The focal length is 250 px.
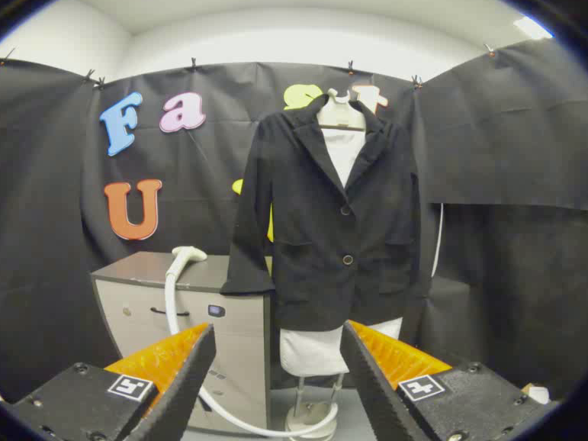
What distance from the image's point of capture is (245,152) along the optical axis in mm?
979

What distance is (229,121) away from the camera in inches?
37.30

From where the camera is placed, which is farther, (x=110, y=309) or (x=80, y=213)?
(x=80, y=213)

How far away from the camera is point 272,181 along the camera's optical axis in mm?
572

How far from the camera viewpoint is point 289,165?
1.864ft

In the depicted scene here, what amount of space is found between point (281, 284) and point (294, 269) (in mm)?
49

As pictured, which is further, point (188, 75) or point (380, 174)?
point (188, 75)

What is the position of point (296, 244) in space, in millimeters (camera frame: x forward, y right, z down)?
(555, 5, 62)

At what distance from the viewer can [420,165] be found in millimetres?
1150

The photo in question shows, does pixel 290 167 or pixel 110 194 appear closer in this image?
pixel 290 167

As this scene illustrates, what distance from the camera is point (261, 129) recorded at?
600 mm

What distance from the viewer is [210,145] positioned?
948mm

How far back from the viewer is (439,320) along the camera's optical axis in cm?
100.2

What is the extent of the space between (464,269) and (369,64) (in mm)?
1342

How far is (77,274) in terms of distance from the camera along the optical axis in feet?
2.483

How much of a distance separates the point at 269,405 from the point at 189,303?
56.3cm

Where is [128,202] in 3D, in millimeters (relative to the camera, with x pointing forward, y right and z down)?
(899, -722, -99)

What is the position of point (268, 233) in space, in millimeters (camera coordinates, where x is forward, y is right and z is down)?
(618, -65, 38)

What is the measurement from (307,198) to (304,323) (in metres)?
0.343

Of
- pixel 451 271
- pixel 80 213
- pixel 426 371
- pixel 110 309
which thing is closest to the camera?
pixel 426 371

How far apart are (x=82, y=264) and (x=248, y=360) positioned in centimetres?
91.3

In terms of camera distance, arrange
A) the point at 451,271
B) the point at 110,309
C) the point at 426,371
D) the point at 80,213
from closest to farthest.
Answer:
the point at 426,371 < the point at 110,309 < the point at 80,213 < the point at 451,271

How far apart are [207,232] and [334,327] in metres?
0.685
